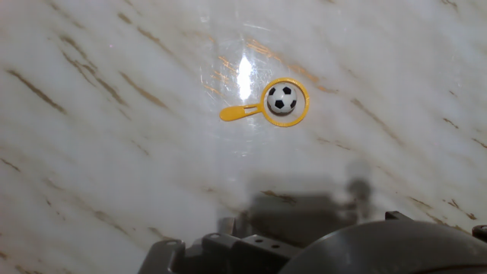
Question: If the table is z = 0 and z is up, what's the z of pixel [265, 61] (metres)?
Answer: 0.000 metres

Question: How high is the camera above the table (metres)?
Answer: 0.427 metres

